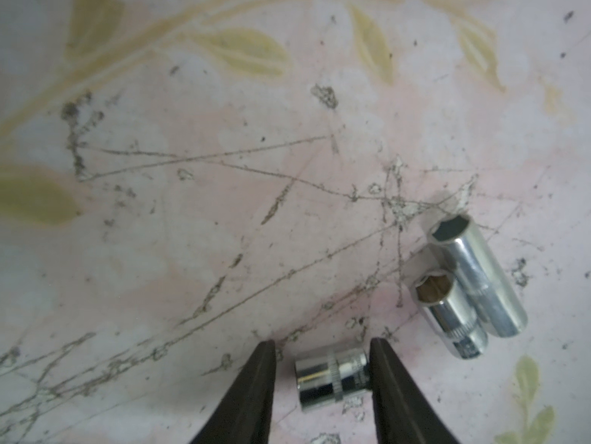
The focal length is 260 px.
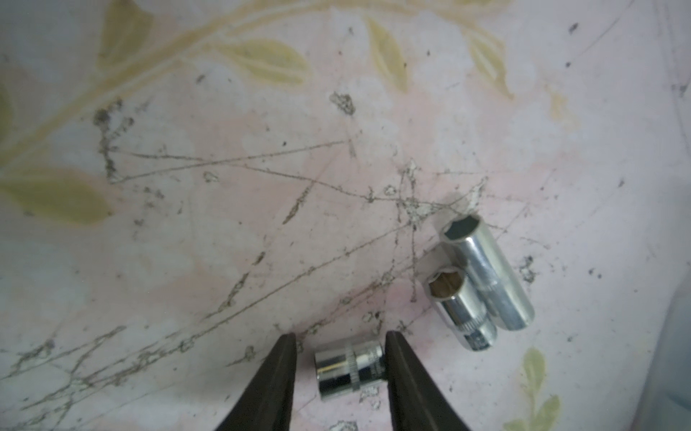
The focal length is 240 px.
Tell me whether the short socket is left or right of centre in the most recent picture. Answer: Right
